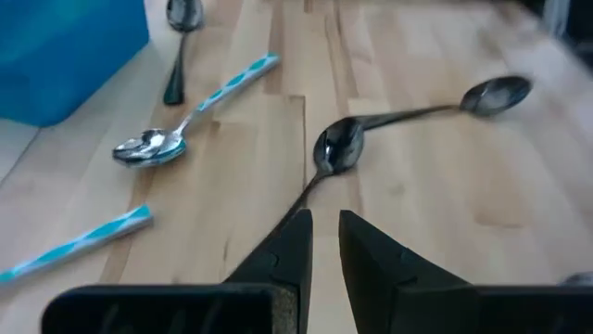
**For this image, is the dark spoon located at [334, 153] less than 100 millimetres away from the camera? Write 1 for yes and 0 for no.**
0

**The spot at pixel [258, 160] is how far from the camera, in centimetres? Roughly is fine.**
25 centimetres

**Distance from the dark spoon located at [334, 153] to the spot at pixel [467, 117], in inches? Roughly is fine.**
6 inches

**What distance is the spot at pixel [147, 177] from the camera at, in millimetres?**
234 millimetres

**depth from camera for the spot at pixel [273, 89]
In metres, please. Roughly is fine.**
0.31 metres

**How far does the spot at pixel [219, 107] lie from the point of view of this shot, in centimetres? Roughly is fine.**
29 centimetres

